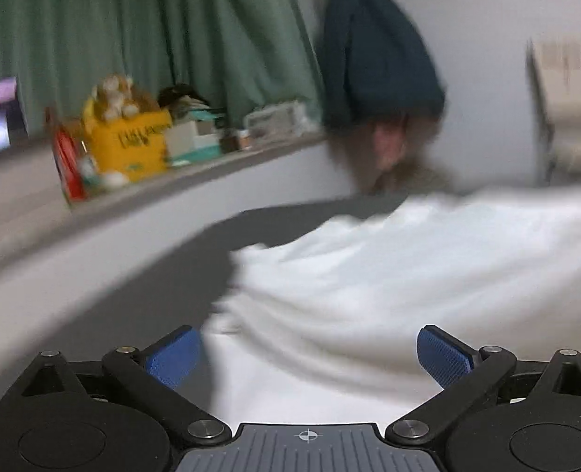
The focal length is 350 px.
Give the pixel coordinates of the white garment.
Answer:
[401, 275]

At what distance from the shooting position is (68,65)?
3.466 ft

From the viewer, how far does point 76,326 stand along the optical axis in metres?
0.460

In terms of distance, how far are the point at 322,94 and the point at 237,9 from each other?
55.6 centimetres

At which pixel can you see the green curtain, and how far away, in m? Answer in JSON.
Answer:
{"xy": [121, 28], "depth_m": 1.268}

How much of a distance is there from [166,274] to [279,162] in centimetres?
69.1

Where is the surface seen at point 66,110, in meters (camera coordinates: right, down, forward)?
(-0.852, -0.478, 1.071)

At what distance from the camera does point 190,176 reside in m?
0.803

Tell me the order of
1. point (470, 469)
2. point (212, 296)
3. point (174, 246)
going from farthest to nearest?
point (174, 246) > point (212, 296) > point (470, 469)

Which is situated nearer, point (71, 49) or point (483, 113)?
point (71, 49)

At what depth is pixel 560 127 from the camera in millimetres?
1248

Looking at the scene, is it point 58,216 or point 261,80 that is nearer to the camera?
point 58,216

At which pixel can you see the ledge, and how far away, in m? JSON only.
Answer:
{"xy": [214, 172], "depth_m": 0.880}

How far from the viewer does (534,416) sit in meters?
0.052

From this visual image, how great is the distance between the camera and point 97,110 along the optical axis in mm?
1049

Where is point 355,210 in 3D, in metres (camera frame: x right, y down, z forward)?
(0.114, -0.044, 0.615)

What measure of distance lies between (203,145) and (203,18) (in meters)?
0.760

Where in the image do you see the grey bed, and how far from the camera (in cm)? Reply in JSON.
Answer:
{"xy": [159, 285], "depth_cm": 54.1}

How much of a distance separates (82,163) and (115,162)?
0.381 feet

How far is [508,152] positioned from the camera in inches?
59.07

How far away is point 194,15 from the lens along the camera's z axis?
55.56 inches
